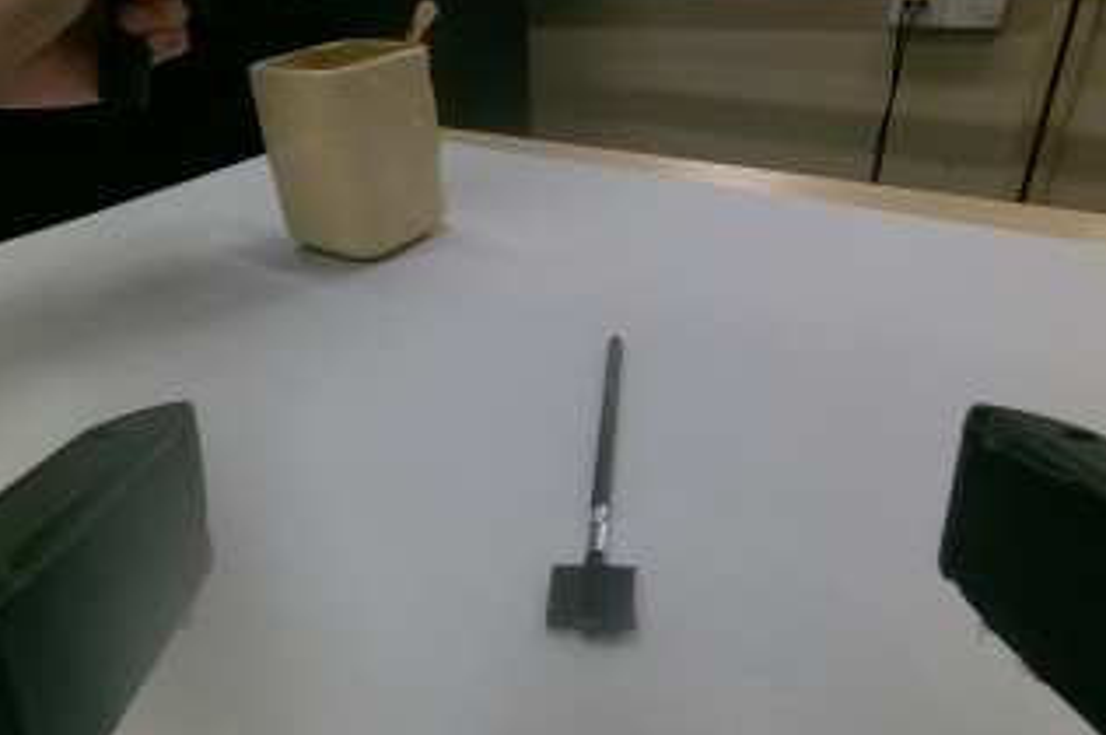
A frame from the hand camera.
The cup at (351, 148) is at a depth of 40.9 centimetres.
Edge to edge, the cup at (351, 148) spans 9.7 centimetres.
